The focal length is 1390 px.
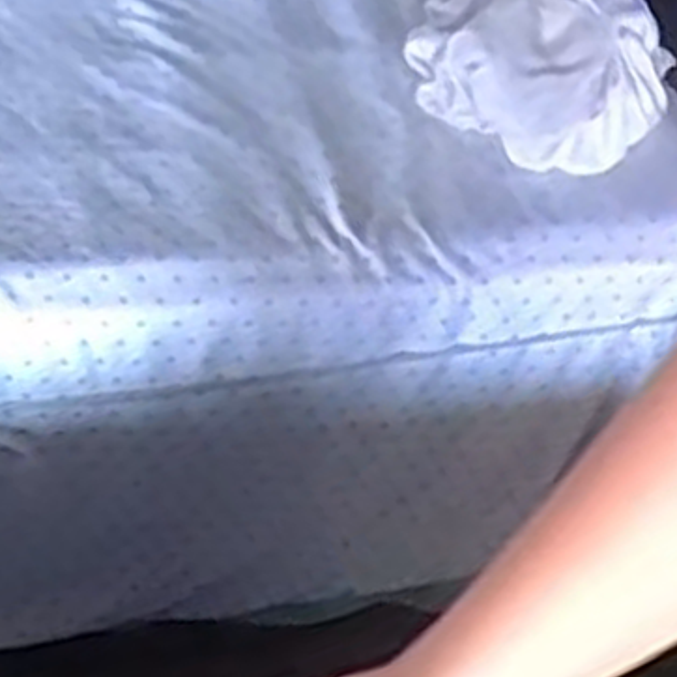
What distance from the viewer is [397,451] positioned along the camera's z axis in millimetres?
795

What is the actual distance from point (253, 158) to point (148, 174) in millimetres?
63

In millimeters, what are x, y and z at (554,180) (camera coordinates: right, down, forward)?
(122, -89, 801)

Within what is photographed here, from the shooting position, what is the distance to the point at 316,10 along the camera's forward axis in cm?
90.5

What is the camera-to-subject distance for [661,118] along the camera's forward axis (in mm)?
815

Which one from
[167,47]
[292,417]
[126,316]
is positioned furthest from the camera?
[167,47]

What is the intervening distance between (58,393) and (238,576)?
184mm

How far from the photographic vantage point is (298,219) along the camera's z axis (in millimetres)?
741

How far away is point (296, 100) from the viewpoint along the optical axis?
0.832m

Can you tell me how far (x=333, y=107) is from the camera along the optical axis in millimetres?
830

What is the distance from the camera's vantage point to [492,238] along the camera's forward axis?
75.2 cm

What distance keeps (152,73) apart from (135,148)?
0.072 m

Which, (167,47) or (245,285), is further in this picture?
(167,47)

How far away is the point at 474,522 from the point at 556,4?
0.304m

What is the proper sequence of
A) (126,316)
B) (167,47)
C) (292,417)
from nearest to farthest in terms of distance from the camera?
(126,316), (292,417), (167,47)

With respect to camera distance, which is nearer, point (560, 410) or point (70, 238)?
point (70, 238)

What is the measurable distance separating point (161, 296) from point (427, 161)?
19.3 cm

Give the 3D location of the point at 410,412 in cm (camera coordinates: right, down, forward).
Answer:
(4.0, 4.1, 78.0)

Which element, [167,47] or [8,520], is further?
[167,47]

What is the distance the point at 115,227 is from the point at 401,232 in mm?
149

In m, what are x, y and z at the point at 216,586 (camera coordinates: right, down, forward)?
(-0.073, 0.148, 0.823)

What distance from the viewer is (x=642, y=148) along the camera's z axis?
80.7 cm

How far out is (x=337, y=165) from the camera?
2.564ft
